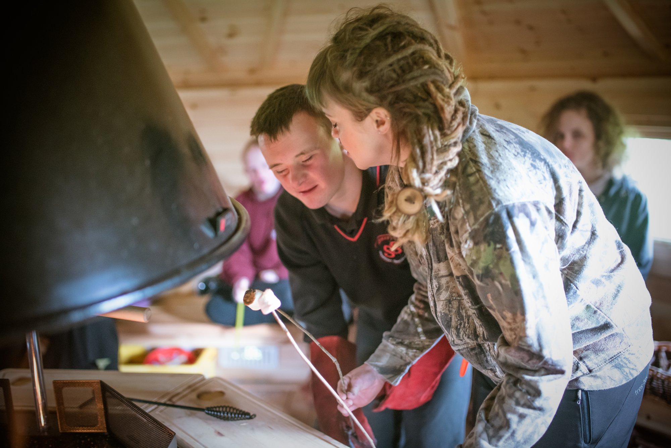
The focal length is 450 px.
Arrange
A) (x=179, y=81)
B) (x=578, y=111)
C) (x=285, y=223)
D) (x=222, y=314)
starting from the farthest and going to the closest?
(x=179, y=81) > (x=222, y=314) > (x=578, y=111) > (x=285, y=223)

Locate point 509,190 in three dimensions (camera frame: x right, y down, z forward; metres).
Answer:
(0.24, -0.05, 0.63)

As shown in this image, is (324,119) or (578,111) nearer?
(324,119)

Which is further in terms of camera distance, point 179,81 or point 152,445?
point 179,81

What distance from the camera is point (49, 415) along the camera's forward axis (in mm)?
1059

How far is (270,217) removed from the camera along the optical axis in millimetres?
2789

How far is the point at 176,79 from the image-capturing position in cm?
328

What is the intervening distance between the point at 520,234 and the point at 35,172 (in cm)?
56

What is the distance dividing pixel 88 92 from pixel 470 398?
1184 mm

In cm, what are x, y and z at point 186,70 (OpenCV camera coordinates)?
(-106, -109, 321)

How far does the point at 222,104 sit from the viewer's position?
3277mm

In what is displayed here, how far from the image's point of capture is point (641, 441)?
80.0 inches

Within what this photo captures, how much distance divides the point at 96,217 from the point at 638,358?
96cm

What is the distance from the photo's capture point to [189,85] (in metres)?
3.32

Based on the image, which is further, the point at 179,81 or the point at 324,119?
the point at 179,81

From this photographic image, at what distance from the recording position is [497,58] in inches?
110

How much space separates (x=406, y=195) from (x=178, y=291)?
2.93 metres

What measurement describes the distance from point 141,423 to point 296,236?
2.18 ft

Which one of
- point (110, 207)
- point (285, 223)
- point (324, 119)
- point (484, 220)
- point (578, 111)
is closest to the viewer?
point (110, 207)

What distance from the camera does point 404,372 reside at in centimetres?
117

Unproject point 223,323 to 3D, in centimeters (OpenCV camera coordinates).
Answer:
(-66, 59, 266)

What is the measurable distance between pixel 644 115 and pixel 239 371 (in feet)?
9.08

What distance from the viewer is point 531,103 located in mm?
2846
